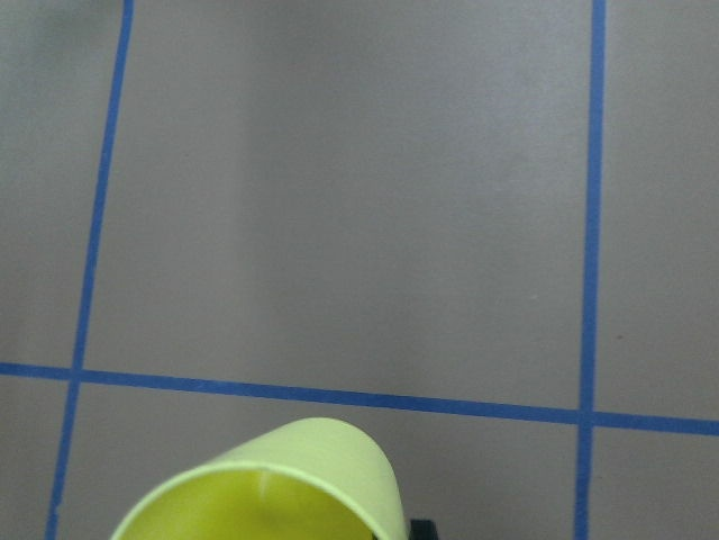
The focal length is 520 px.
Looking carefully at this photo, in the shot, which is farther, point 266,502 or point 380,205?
point 380,205

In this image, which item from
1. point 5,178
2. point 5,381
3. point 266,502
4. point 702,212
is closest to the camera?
point 266,502

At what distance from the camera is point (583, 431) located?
0.365 m

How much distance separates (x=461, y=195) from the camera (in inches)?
15.78

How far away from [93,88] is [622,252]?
45.9 centimetres

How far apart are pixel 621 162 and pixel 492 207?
10.1 centimetres

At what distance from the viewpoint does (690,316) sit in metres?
0.366

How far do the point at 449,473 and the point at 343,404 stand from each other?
91 millimetres

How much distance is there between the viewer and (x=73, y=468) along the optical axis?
1.339 ft

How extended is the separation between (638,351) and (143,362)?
1.228 ft

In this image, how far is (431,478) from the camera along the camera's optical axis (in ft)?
1.225

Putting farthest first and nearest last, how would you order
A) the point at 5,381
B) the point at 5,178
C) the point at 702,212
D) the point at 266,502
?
1. the point at 5,178
2. the point at 5,381
3. the point at 702,212
4. the point at 266,502

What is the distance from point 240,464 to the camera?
4.28 inches

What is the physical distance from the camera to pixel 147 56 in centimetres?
45.4

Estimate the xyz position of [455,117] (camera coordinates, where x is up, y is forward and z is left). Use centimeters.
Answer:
(11.9, 41.0, -7.6)

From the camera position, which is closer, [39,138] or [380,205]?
[380,205]

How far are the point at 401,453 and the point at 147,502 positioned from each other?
28.7cm

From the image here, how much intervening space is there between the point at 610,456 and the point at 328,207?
0.273 m

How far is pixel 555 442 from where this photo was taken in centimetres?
36.6

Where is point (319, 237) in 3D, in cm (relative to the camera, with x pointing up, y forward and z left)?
(2.4, 41.1, 3.2)

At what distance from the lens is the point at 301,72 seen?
433mm

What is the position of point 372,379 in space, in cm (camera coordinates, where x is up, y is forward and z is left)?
(-8.4, 38.9, -1.0)

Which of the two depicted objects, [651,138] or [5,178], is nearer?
[651,138]
